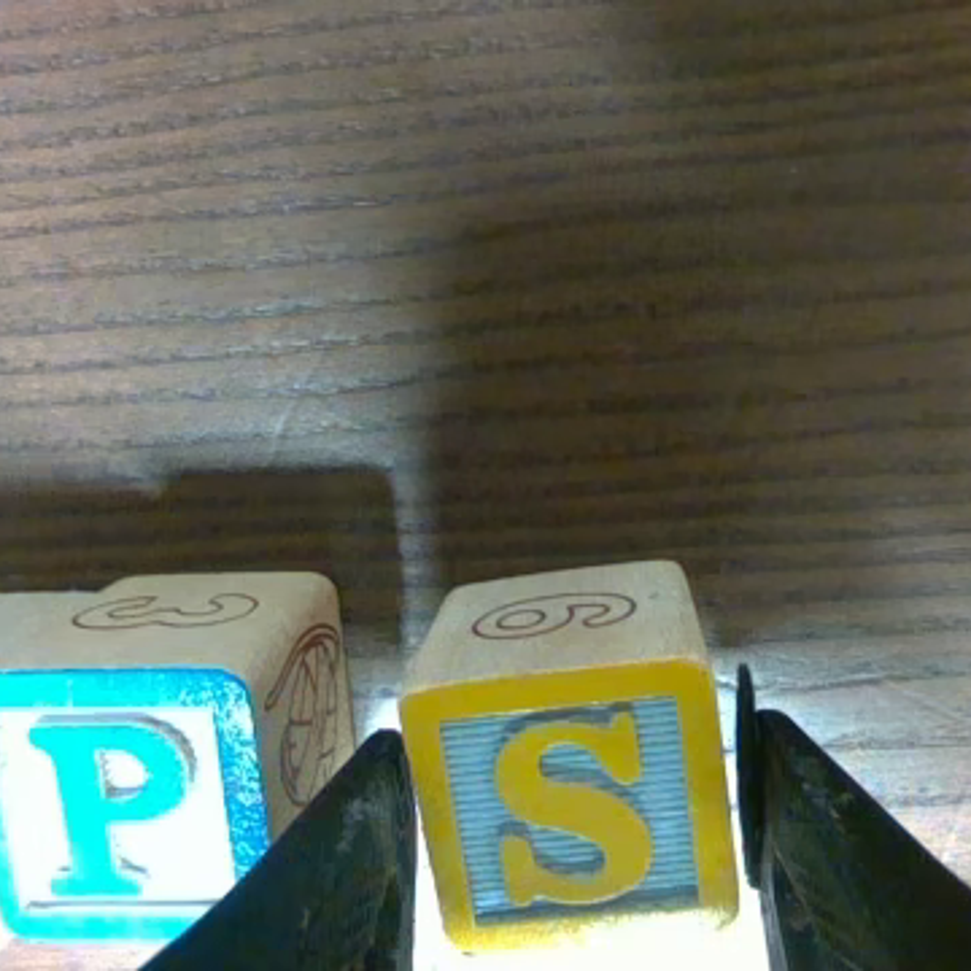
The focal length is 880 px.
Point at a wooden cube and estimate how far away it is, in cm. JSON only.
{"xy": [559, 710], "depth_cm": 8.2}
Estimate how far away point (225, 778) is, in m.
0.085
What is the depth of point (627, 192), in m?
0.100
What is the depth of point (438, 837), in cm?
8.5
